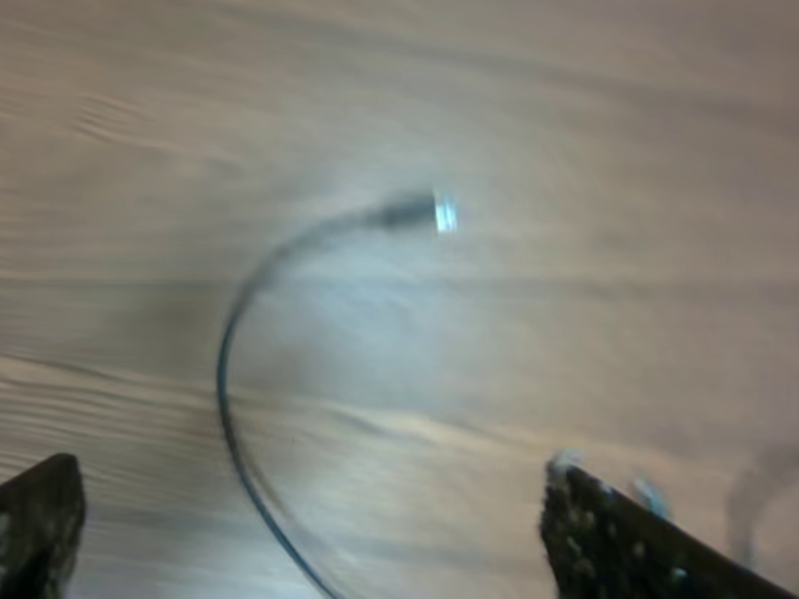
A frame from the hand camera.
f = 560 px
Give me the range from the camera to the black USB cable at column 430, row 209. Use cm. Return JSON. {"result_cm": 31.9}
